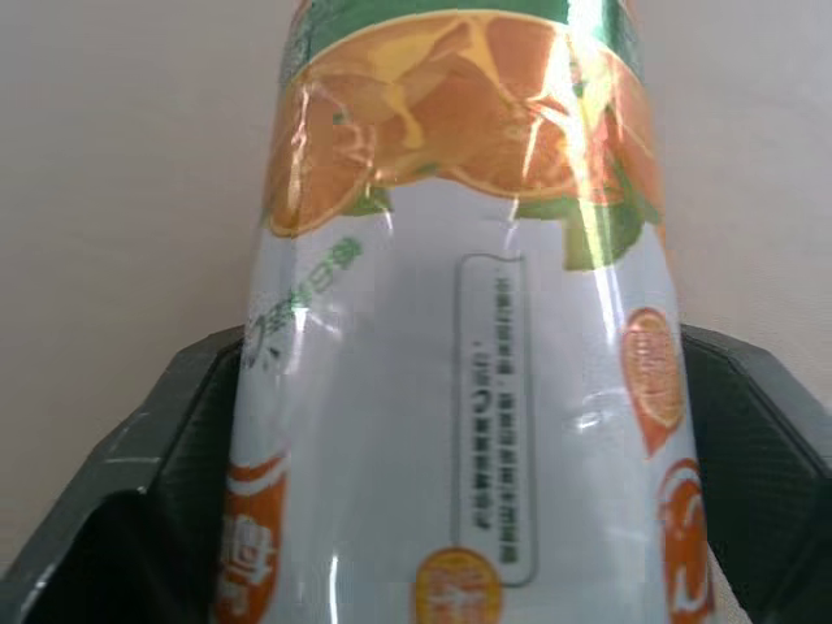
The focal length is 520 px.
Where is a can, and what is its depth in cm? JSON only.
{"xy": [463, 442], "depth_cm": 5.7}
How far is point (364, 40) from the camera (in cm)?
6.8
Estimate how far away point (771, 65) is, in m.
0.124
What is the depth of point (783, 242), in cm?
10.7
